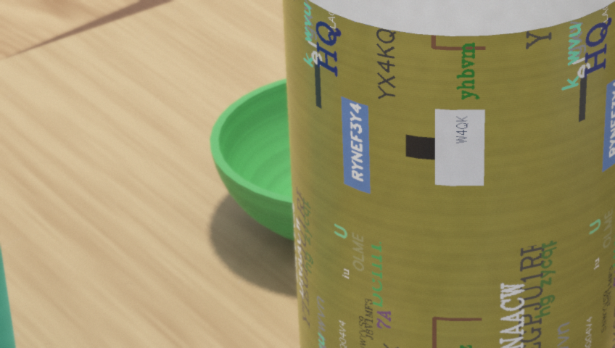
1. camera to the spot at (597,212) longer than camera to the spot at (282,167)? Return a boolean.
False
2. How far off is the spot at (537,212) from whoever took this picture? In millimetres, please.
444 millimeters.
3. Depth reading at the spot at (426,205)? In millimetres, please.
442 millimeters.
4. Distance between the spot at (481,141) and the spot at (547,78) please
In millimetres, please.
21 millimeters.
